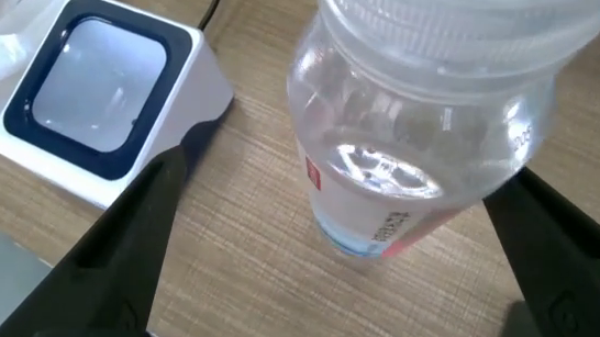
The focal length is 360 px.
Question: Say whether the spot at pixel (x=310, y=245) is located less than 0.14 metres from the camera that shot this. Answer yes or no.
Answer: No.

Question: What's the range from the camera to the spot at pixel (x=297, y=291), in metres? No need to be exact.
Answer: Looks like 0.21 metres.

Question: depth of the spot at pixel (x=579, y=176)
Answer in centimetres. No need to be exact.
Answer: Somewhere near 22 centimetres.

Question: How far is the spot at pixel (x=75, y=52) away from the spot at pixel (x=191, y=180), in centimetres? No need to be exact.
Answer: Looks like 10 centimetres.

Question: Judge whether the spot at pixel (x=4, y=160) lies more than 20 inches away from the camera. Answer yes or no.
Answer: No.

